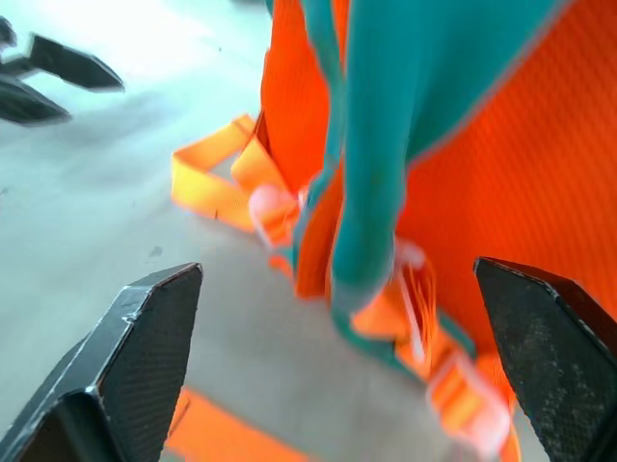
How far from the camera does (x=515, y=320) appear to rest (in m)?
0.084

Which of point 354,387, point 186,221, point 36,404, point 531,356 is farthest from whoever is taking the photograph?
point 186,221

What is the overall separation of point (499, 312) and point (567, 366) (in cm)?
2.4

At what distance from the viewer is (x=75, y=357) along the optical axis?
0.062 meters

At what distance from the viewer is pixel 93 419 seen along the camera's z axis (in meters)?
0.058

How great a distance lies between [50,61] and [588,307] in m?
0.363

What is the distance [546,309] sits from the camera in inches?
2.88

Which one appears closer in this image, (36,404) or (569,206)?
(36,404)

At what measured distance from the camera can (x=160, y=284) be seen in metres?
0.079

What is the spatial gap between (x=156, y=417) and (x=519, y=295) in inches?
3.11

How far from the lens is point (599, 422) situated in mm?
62

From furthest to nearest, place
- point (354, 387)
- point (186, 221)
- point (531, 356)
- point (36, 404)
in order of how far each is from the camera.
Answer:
point (186, 221) → point (354, 387) → point (531, 356) → point (36, 404)

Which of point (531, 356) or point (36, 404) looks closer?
point (36, 404)

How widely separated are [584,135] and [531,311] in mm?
51

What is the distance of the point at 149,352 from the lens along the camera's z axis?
0.232 feet

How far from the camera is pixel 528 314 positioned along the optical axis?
79 mm

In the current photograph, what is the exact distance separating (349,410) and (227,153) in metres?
0.198

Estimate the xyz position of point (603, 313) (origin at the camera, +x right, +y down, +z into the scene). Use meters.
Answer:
(0.053, 0.015, 0.067)

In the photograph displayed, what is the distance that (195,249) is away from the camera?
9.30 inches

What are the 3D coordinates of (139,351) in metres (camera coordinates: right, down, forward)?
(-0.029, 0.022, 0.067)

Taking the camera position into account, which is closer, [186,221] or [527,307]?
[527,307]

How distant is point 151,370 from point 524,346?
0.076 meters

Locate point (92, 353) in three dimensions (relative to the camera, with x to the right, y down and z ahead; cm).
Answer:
(-3.5, 2.0, 6.2)
